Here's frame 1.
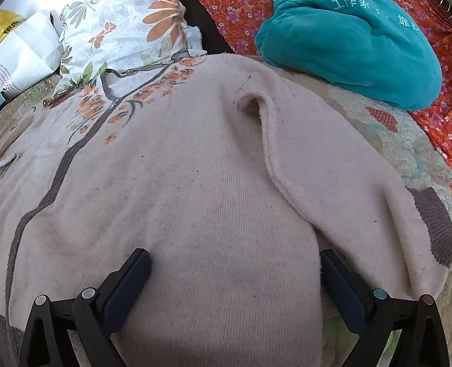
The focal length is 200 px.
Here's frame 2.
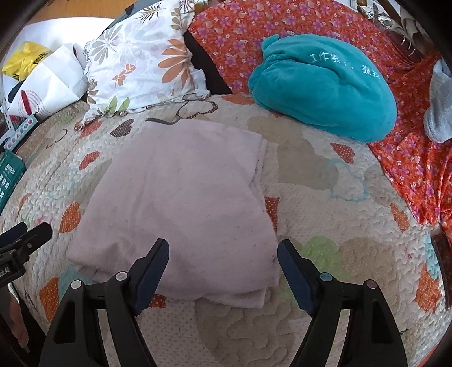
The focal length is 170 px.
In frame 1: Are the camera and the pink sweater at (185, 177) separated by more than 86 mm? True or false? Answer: True
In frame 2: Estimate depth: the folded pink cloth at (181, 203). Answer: Around 162 mm
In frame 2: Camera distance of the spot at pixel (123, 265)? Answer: Around 123 mm
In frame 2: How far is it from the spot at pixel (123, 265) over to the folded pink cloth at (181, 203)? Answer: Around 79 mm
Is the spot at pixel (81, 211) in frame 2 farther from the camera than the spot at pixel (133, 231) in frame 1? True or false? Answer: True
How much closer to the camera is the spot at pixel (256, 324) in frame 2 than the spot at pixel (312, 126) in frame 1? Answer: 45 mm
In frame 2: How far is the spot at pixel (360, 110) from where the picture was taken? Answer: Around 235 mm
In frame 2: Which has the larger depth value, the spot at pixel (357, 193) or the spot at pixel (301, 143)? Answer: The spot at pixel (301, 143)
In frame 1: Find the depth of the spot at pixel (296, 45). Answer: Around 242 mm
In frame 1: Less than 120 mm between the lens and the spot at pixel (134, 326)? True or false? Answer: True
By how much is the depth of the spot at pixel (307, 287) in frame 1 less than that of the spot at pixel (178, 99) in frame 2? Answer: 332 mm
